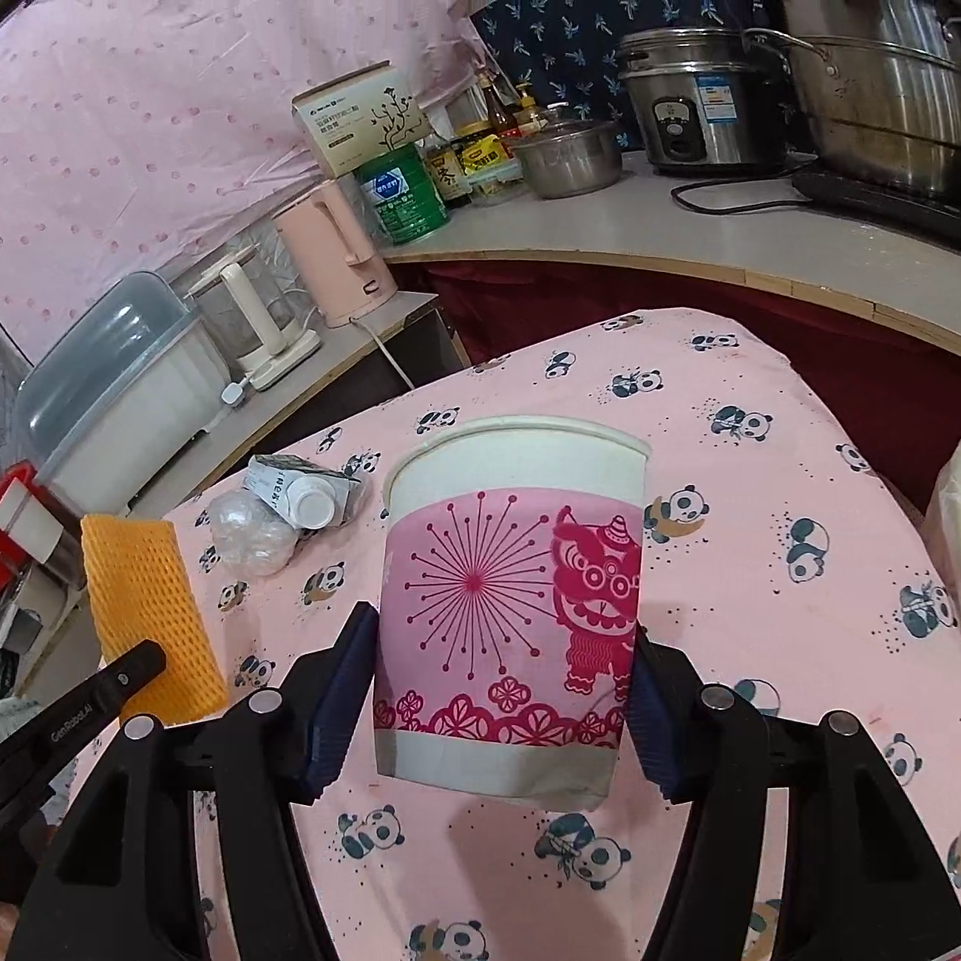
Jaw opening for the paper cup? Answer: About 6.0 centimetres.
Camera distance of the paper cup? Answer: About 9.2 centimetres.
